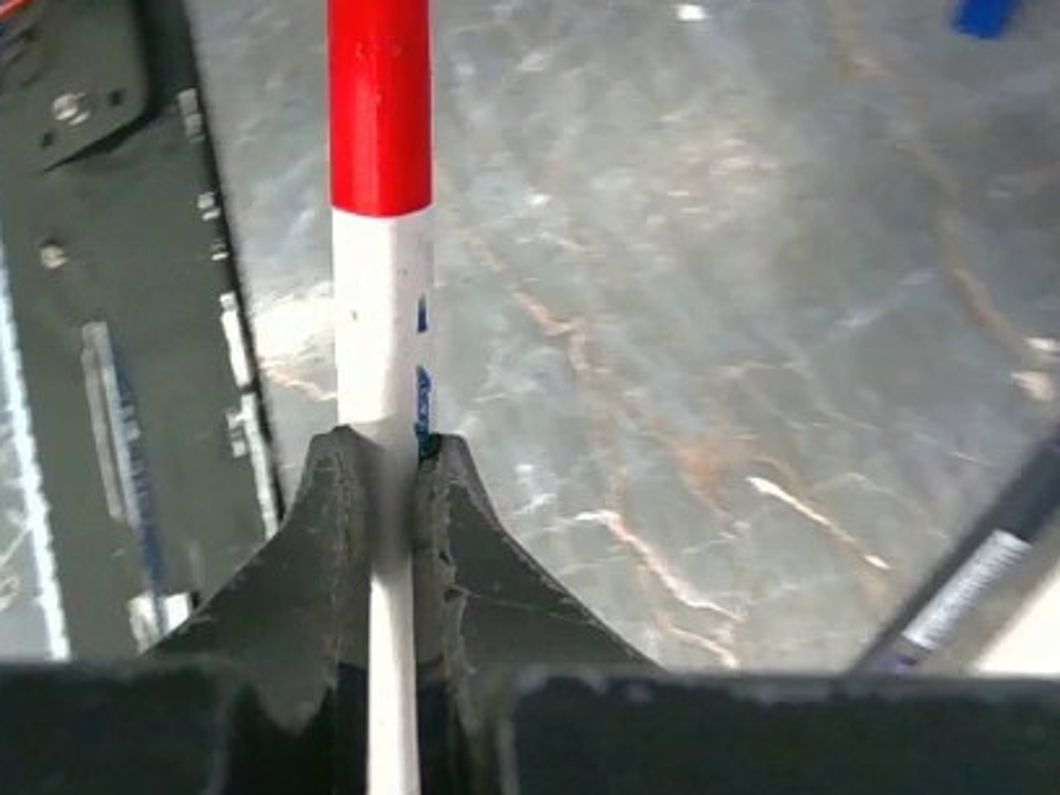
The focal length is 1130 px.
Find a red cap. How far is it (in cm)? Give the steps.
Location: (378, 81)
Edges: (328, 85), (429, 85)
Apparent size = 429 - 328 = 101 px
Actual size ~ 1.2 cm
Depth = focal length * actual size / apparent size = 1130 * 1.2 / 101 = 13.4 cm
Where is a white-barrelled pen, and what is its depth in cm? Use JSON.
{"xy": [375, 315], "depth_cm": 13.5}
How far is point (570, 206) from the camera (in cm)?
28.3
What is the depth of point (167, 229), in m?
0.374
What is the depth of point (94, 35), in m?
0.382
